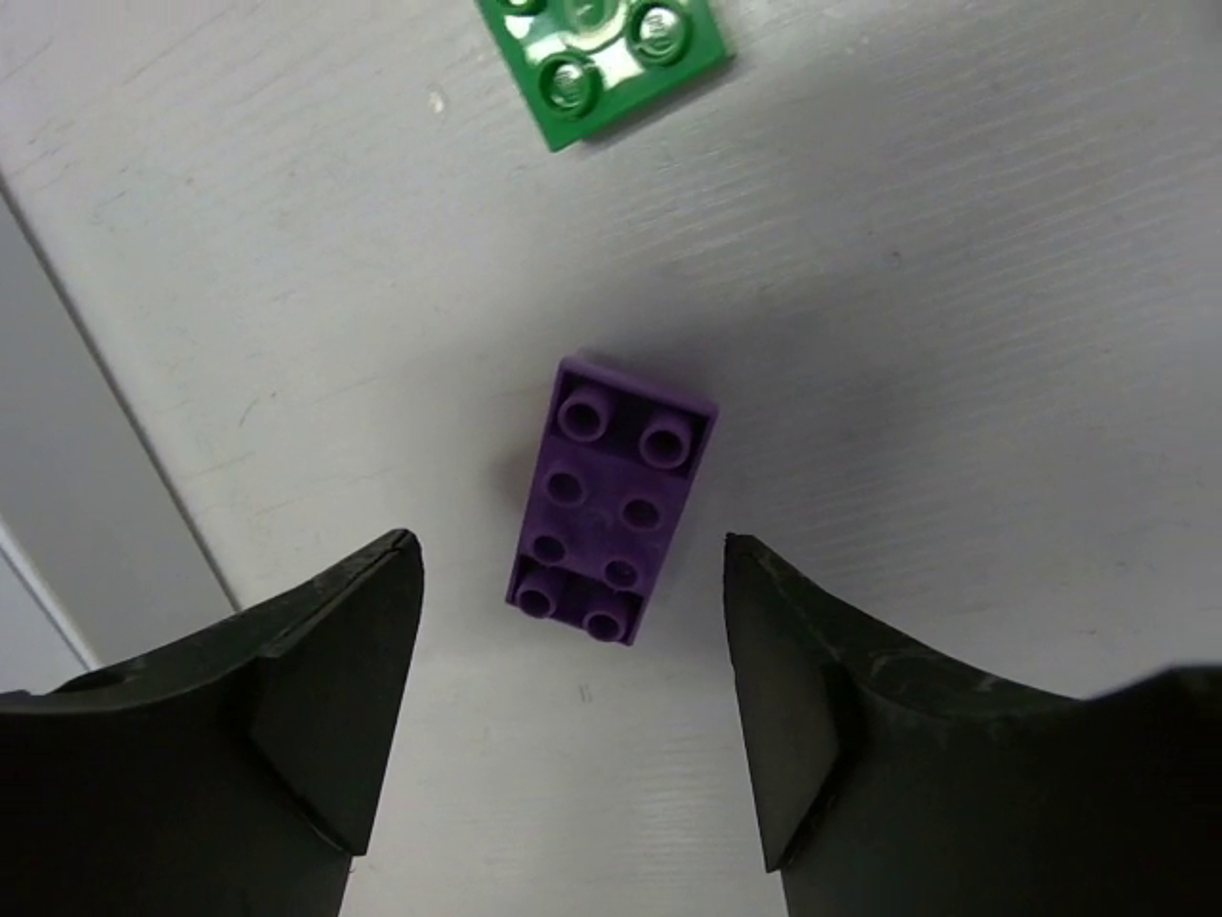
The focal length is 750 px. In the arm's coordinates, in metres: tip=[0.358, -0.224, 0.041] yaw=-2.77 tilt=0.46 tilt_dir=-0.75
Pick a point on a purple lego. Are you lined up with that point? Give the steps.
Purple lego: at (615, 505)
Going straight down, the gripper lands at: (581, 525)
Gap right in the image ≈ 0.007 m
Gap up in the image ≈ 0.006 m
Image right, in the arm's axes = (cos(yaw), sin(yaw)) = (cos(-2.77), sin(-2.77)) = (-0.932, -0.363)
Image up, in the arm's axes = (-sin(yaw), cos(yaw)) = (0.363, -0.932)
Move = gap right * image right + gap up * image up = 0.007 * (-0.932, -0.363) + 0.006 * (0.363, -0.932) = (-0.004, -0.008) m
Target = tip + move = (0.358, -0.224) + (-0.004, -0.008) = (0.354, -0.232) m
Length of the move = sqrt((-0.004)^2 + (-0.008)^2) = 0.009 m
Lined up (within 0.02 m)? 0.009 < 0.02, so yes
